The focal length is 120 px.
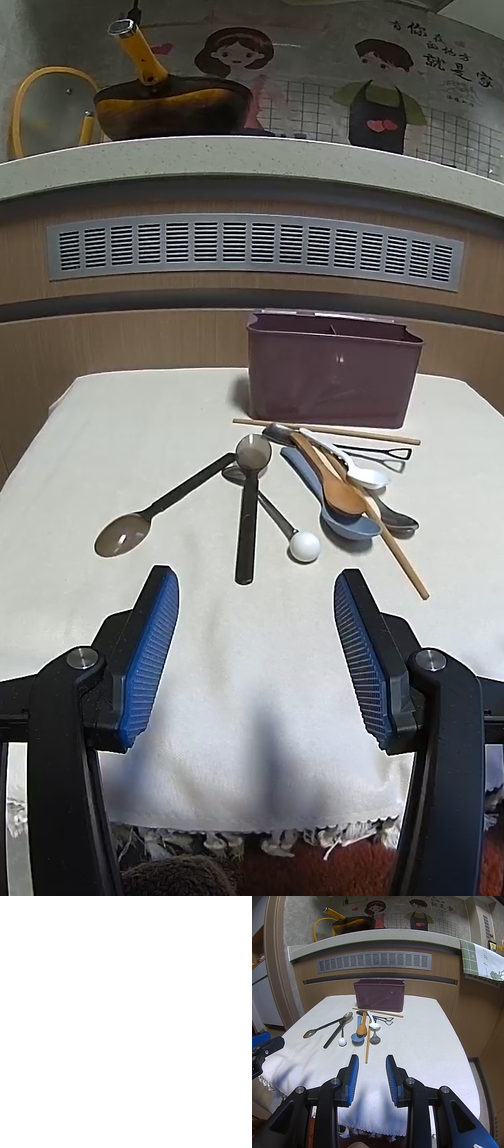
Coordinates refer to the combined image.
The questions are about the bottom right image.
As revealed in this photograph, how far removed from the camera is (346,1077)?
8.0cm

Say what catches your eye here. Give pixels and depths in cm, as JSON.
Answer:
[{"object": "dark purple bin", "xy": [379, 997], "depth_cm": 42.2}, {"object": "white tablecloth", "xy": [420, 1051], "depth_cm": 27.0}, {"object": "blue-grey spoon", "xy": [357, 1038], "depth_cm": 29.9}, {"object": "wooden spoon", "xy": [362, 1027], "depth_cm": 33.9}, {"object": "white soup spoon", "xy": [374, 1025], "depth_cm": 35.5}, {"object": "grey metal spoon", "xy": [375, 1038], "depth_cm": 31.2}]

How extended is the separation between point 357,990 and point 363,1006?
0.239ft

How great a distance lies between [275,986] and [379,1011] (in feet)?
2.23

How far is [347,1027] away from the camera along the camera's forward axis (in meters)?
0.36

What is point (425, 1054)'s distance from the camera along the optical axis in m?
0.26

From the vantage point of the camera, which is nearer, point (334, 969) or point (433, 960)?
point (433, 960)

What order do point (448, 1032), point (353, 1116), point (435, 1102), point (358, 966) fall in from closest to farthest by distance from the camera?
point (435, 1102) → point (353, 1116) → point (448, 1032) → point (358, 966)

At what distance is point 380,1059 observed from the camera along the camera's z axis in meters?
0.26

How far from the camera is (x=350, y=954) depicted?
510mm

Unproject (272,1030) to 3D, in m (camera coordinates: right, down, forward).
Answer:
(-1.580, 0.102, 1.272)

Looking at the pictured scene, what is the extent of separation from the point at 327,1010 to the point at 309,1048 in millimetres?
231

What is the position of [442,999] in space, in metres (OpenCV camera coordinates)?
(0.332, -0.119, 0.545)

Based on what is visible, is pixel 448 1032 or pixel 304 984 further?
pixel 304 984

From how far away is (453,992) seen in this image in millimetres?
512

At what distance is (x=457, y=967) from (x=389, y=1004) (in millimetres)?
406

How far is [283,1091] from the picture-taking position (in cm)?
16.3

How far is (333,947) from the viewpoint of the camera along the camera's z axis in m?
0.50
